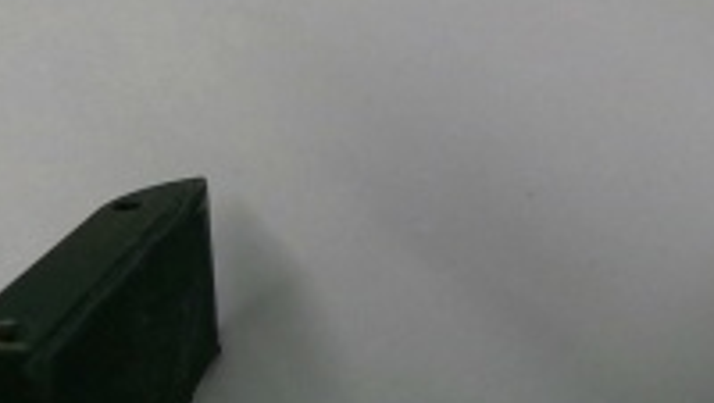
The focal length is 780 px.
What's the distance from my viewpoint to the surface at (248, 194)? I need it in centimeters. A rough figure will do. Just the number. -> 11
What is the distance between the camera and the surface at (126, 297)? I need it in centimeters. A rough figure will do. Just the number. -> 7
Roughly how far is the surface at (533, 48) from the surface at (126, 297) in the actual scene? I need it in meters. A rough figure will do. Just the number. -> 0.08
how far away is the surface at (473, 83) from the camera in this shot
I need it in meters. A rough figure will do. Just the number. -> 0.12
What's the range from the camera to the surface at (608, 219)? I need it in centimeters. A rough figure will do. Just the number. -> 11
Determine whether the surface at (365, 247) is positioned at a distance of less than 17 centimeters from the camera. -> yes
